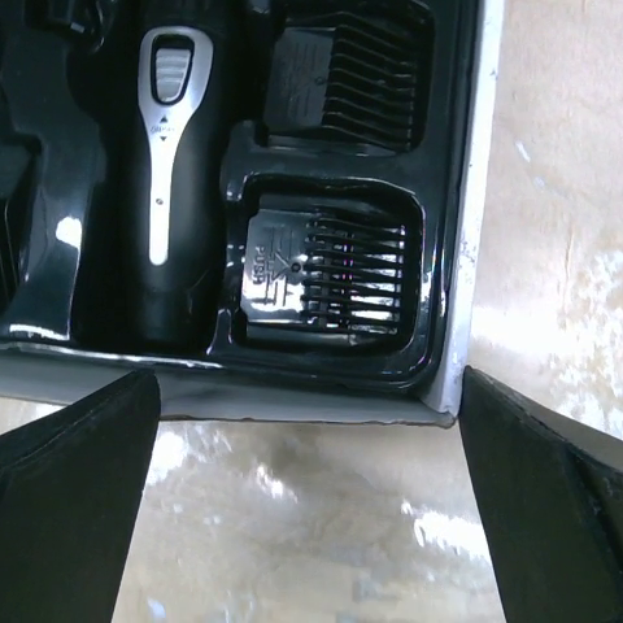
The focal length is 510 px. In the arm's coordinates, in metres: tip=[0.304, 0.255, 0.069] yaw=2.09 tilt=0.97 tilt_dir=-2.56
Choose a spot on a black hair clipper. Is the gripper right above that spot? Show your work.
Black hair clipper: at (187, 85)
Going straight down, the gripper lands at: (308, 380)
Error right in the image ≈ -0.038 m
Error up in the image ≈ 0.089 m
Image right, in the arm's axes = (cos(yaw), sin(yaw)) = (cos(2.09), sin(2.09)) = (-0.496, 0.868)
Image up, in the arm's axes = (-sin(yaw), cos(yaw)) = (-0.868, -0.496)
Move = error right * image right + error up * image up = -0.038 * (-0.496, 0.868) + 0.089 * (-0.868, -0.496) = (-0.058, -0.077) m
Target = tip + move = (0.304, 0.255) + (-0.058, -0.077) = (0.246, 0.178) m
Length of the move = sqrt((-0.058)^2 + (-0.077)^2) = 0.096 m
Lined up (within 0.02 m)? 0.096 >= 0.02, so no
